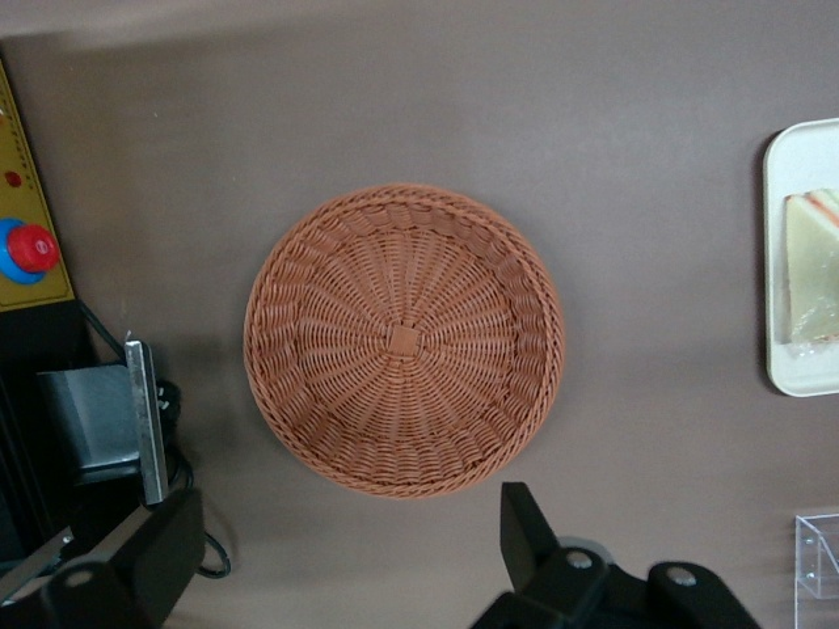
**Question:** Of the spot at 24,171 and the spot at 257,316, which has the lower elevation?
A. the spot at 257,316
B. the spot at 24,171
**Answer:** B

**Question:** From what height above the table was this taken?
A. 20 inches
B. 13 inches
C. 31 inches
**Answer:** A

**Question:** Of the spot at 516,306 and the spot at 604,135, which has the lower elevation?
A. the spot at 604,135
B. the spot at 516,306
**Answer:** A

